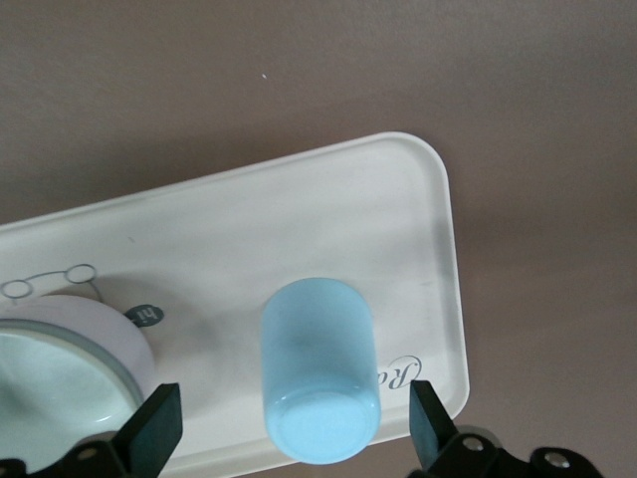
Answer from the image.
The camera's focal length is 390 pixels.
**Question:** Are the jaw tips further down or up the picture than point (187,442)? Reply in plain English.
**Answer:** In the picture, the jaw tips appear further up.

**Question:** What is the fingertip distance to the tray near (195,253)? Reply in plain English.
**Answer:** The tray is located 11.1 centimeters from the end effector's fingertips.

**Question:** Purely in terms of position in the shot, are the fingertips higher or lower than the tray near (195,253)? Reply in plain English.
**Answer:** In the shot, the fingertips appear lower than the tray near (195,253).

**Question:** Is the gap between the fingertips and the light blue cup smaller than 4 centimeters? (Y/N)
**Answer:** Y

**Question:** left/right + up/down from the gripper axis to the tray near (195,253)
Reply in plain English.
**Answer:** The alignment correction needed for the tray near (195,253) in the gripper frame is 6.6 centimeters to the left and 5.0 centimeters up.

